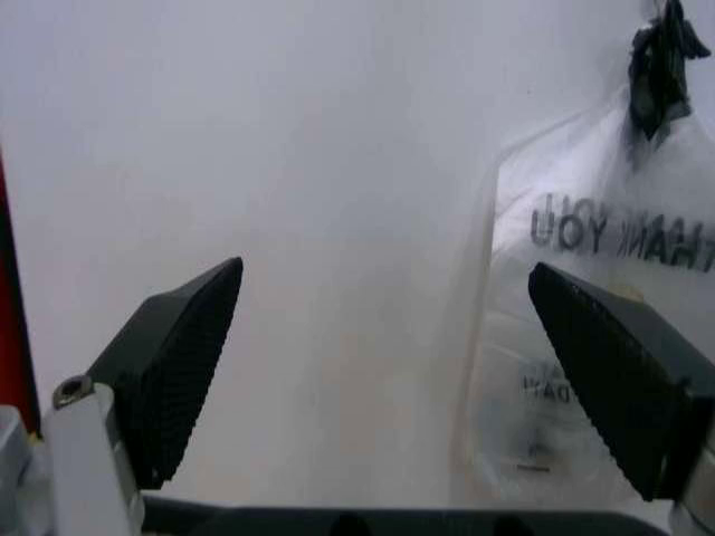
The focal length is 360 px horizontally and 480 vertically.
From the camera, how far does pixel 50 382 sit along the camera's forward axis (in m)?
0.550

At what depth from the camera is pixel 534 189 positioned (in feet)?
1.369

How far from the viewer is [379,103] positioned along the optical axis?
1.445 feet

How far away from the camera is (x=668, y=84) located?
0.391m

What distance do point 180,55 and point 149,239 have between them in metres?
0.186

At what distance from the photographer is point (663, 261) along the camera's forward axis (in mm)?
443

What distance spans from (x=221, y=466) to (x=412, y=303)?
0.354 meters

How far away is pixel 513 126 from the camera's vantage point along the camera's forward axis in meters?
0.439

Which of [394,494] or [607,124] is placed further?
[394,494]

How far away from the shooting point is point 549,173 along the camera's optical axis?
1.361 ft

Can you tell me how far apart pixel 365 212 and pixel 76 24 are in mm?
393

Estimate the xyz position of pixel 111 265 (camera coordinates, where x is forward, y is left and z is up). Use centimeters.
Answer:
(50.2, 34.0, 0.9)

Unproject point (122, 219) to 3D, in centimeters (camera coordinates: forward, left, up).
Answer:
(48.8, 31.5, 5.5)

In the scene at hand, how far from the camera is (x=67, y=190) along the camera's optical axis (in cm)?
48.3

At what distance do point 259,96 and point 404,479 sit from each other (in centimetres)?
45.7

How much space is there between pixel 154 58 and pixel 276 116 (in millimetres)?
157

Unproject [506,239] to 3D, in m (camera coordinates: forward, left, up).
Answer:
(0.425, -0.177, 0.030)

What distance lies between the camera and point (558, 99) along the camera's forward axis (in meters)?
0.430

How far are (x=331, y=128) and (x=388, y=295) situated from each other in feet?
0.586
